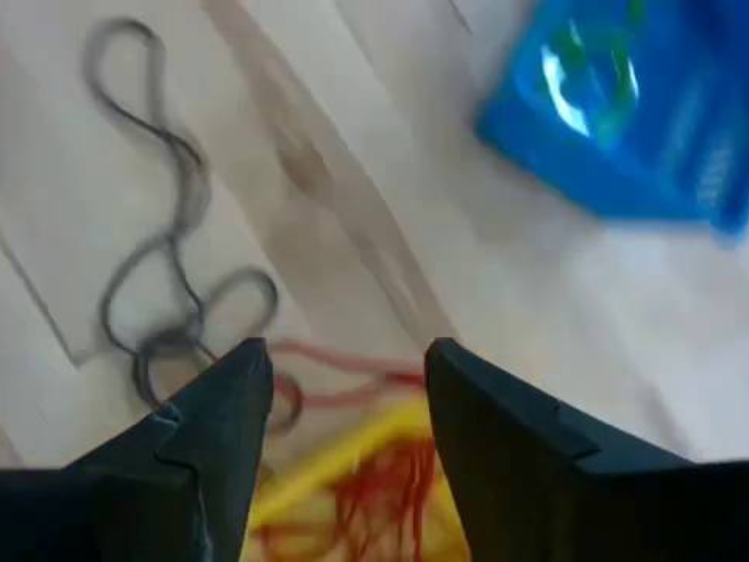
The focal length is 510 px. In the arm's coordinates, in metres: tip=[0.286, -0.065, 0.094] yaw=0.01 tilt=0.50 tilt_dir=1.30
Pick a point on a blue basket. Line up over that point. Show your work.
Blue basket: at (642, 108)
Spot straight below the gripper: (295, 350)
Error right in the image ≈ 0.176 m
Error up in the image ≈ 0.122 m
Image right, in the arm's axes = (cos(yaw), sin(yaw)) = (cos(0.01), sin(0.01)) = (1.000, 0.010)
Image up, in the arm's axes = (-sin(yaw), cos(yaw)) = (-0.010, 1.000)
Move = error right × image right + error up × image up = 0.176 × (1.000, 0.010) + 0.122 × (-0.010, 1.000) = (0.175, 0.124) m
New position = tip + move = (0.286, -0.065) + (0.175, 0.124) = (0.461, 0.059) m
Length of the move = √(0.175² + 0.124²) = 0.214 m
Lined up to begin with (within 0.02 m)? 0.214 ≥ 0.02, so no
